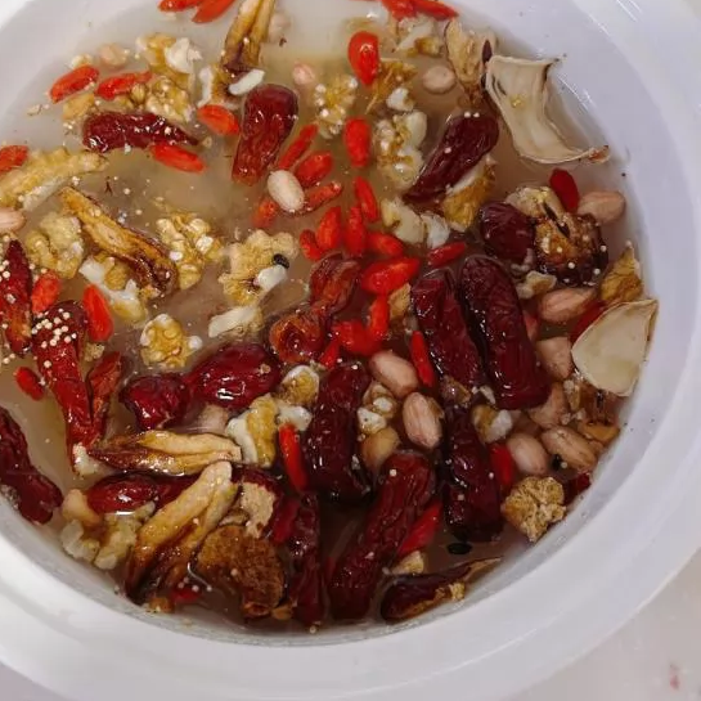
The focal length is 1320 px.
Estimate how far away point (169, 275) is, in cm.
37.4
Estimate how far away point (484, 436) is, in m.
0.367
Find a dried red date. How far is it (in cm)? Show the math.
Position in the image: (382, 531)
Endpoints: (337, 619), (422, 455)
Apparent size = √((422 - 337)² + (619 - 455)²) = 185 px
Real size ≈ 4.9 cm
Depth = focal length · real size / apparent size = 1320 · 4.9 / 185 = 35.0 cm
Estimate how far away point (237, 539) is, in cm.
34.9
